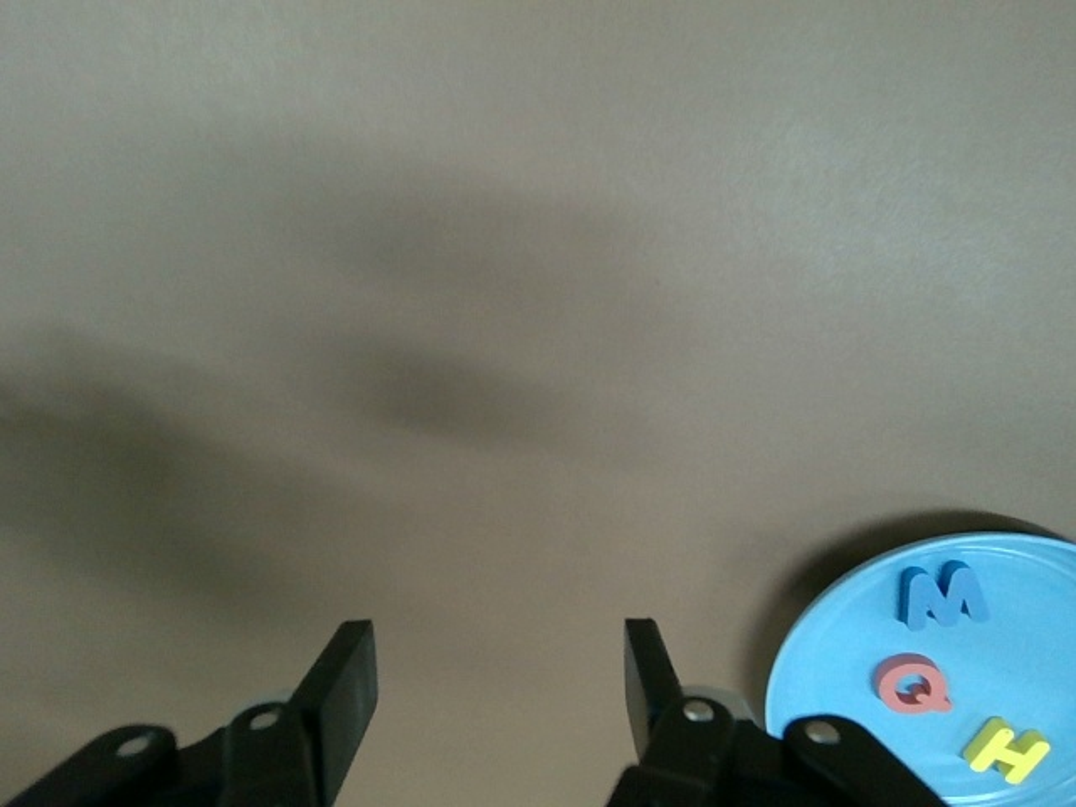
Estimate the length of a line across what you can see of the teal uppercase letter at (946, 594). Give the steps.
Physical size ~ 3.7 cm
Endpoints: (901, 600), (981, 590)
Size in the image = sqrt((981 - 901)**2 + (600 - 590)**2) = 81 px
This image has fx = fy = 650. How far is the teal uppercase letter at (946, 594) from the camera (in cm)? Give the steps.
Depth = focal length * physical size / size in the image = 650 * 3.7 / 81 = 29.7 cm
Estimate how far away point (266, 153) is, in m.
0.31
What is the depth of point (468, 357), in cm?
32.4
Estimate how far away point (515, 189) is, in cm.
29.7
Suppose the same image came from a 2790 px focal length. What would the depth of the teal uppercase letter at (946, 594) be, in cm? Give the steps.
Depth = focal length * physical size / size in the image = 2790 * 3.7 / 81 = 127.4 cm
